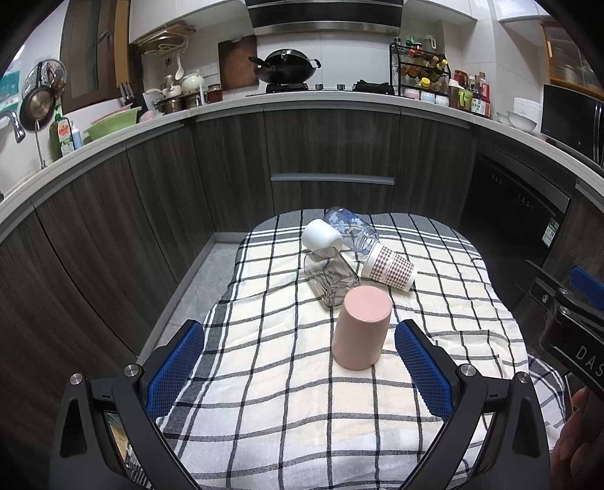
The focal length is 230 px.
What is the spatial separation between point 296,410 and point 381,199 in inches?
40.71

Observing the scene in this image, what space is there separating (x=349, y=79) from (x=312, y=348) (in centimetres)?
154.5

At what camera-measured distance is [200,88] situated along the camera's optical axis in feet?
3.600

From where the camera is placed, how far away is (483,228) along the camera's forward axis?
807 millimetres

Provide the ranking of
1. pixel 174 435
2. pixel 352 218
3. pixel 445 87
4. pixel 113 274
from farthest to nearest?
pixel 445 87
pixel 113 274
pixel 352 218
pixel 174 435

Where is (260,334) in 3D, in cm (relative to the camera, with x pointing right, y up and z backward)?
(-6.2, -12.5, -34.8)

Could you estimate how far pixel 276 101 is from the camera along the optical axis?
0.822 m

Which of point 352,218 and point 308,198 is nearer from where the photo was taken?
point 352,218

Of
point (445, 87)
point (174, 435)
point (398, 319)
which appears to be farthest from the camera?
point (445, 87)

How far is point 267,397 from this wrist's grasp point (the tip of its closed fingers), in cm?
20.9

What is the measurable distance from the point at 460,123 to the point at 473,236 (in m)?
0.548

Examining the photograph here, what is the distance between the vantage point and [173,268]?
0.956 meters

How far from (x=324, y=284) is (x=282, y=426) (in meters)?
0.235

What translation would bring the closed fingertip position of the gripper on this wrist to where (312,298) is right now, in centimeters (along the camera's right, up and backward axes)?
(2.4, -4.0, -27.5)

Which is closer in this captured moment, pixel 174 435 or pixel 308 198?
pixel 174 435

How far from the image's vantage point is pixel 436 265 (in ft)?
1.487

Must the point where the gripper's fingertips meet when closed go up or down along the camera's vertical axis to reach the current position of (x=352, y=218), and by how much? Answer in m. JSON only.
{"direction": "up", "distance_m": 0.114}

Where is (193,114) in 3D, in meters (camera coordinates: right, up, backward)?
(-0.508, 0.681, -0.874)

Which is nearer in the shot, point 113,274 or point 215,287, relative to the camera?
point 113,274

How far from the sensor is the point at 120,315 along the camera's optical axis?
2.015 feet

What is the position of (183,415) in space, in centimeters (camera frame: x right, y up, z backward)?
(-15.4, -21.2, -22.5)

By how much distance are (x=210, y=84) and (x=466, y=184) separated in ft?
5.635

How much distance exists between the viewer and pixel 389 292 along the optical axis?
15.92 inches

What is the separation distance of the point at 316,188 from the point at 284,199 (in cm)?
17.5

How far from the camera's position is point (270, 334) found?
35.0 centimetres

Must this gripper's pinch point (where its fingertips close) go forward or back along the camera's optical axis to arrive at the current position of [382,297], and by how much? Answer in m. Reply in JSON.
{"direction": "forward", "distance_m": 0.132}

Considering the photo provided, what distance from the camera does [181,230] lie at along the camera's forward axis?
3.282ft
